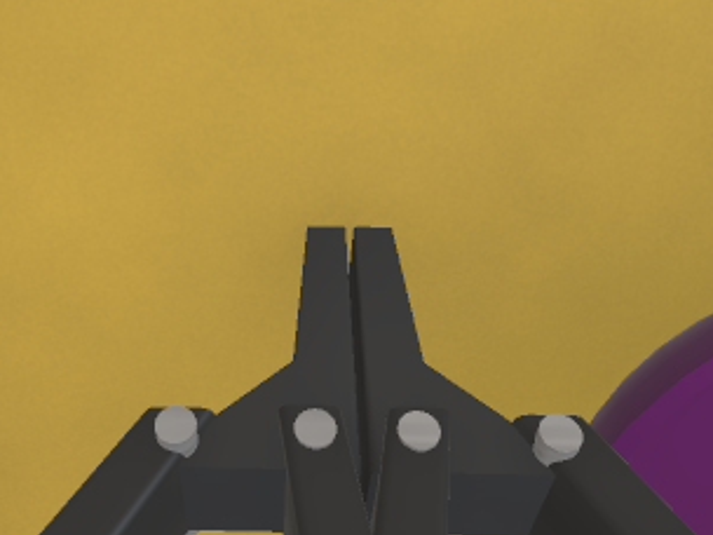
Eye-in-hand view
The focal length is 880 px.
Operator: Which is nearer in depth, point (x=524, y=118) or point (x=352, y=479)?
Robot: point (x=352, y=479)
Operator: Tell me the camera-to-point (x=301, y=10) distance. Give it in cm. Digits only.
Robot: 11.3
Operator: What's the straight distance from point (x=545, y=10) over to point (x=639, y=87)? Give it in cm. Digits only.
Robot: 1.8
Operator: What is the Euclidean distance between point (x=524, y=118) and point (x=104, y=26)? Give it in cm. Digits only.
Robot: 5.9
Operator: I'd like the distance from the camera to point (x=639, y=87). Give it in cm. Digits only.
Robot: 12.5
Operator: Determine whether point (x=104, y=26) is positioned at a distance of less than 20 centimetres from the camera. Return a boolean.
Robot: true
